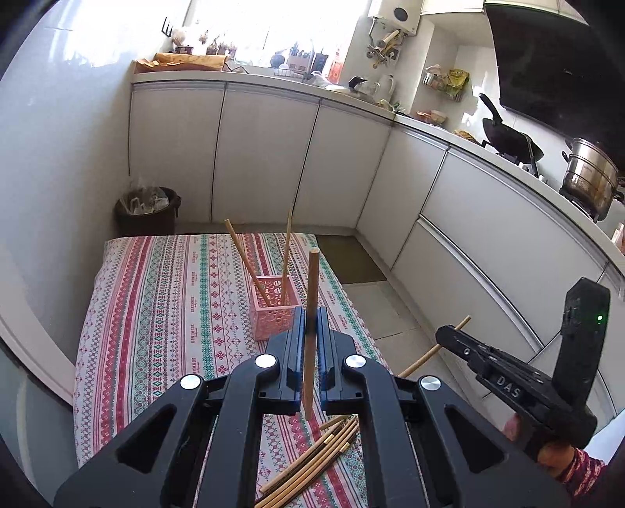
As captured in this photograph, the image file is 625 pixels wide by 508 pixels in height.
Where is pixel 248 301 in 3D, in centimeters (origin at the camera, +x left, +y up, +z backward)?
(13.5, -9.4, -48.7)

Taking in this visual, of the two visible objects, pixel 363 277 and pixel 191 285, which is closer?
pixel 191 285

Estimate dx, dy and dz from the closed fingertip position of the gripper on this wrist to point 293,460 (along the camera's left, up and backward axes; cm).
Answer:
(2.8, -26.3, -12.4)

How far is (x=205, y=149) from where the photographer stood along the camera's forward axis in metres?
0.85

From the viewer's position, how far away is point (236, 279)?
0.52m

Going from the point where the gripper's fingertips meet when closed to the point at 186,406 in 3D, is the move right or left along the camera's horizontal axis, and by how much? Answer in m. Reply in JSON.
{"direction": "left", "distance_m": 0.036}

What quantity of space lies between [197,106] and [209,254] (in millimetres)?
627

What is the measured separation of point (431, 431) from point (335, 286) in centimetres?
55.0

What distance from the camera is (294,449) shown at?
0.27m

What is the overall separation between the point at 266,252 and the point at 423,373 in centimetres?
73.4

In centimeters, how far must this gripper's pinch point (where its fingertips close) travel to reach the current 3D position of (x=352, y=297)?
94.2

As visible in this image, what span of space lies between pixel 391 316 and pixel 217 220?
91.1cm

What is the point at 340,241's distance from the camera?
137.7 cm

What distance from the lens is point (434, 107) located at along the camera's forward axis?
1.23 m

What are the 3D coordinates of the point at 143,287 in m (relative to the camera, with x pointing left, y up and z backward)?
(0.360, -0.067, -0.418)

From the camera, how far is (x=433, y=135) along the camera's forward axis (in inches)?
32.24

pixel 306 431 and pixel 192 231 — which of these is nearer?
pixel 306 431

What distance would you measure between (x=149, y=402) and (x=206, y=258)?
363 mm

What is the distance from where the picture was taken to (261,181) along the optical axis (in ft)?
3.37

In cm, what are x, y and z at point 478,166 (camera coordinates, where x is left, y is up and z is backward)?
(-57.5, 31.1, -65.1)

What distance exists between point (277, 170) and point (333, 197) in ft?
1.10

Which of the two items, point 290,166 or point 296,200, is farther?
point 296,200

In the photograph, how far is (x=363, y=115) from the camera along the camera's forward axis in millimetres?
968

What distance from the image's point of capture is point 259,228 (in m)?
1.19

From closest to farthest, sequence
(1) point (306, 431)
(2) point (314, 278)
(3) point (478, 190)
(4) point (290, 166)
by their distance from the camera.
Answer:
(2) point (314, 278)
(1) point (306, 431)
(3) point (478, 190)
(4) point (290, 166)

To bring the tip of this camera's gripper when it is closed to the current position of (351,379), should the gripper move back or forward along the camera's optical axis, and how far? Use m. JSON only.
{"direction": "back", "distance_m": 0.058}

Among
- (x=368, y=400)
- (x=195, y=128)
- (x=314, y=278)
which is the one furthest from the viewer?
(x=195, y=128)
